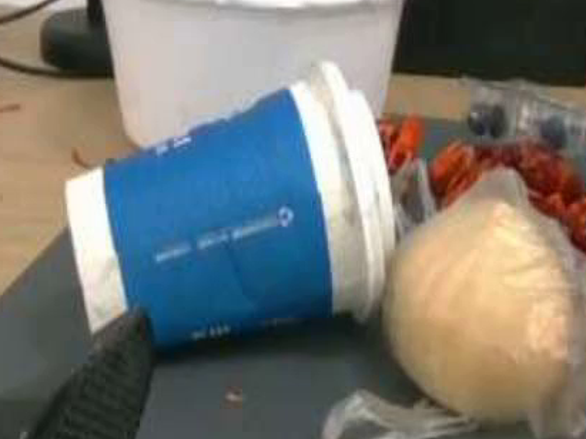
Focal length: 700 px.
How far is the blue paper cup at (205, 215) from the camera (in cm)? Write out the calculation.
Physical span ≈ 12.6 cm
Opposite edges: (71, 239), (389, 183)
Span in pixels = √((389 − 71)² + (239 − 183)²) = 323 px
Depth = focal length × physical span ÷ span in pixels = 700 × 12.6 ÷ 323 = 27.3 cm
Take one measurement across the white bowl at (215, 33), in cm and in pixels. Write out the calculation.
Physical span ≈ 18.7 cm
Opposite edges: (112, 49), (401, 6)
Span in pixels = √((401 − 112)² + (49 − 6)²) = 292 px
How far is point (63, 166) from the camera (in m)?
0.458
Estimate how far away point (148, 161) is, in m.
0.283
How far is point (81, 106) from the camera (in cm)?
55.6
